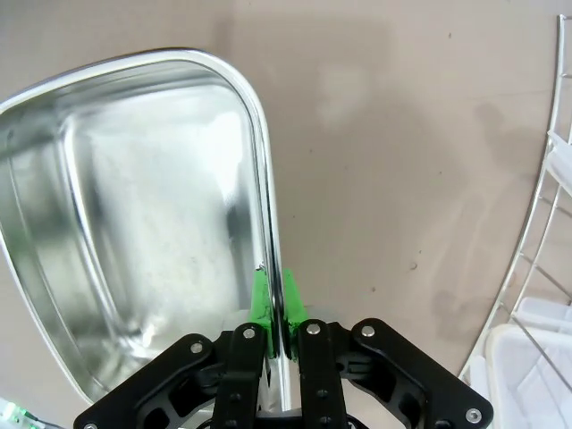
Less than 330 mm from the camera: is that where point <164, 46> is? Write 1 for yes and 0 for no. 1
Less than 90 mm from the camera: is that where point <214, 213> is? Write 1 for yes and 0 for no. 0
Less than 100 mm from the camera: is that where point <292, 146> is? Write 1 for yes and 0 for no. 0
Less than 200 mm from the camera: is that where point <448, 27> is? Write 1 for yes and 0 for no. 1
Less than 70 mm from the camera: is that where point <264, 184> is? Write 1 for yes and 0 for no. 0
Less than 160 mm from the camera: is that where point <534, 414> is? Write 1 for yes and 0 for no. 0
Camera-to-point <315, 331> range in mm? 104 mm
Taking depth into account, what's the distance between point <534, 414> and point <214, 213> in mm? 368 mm
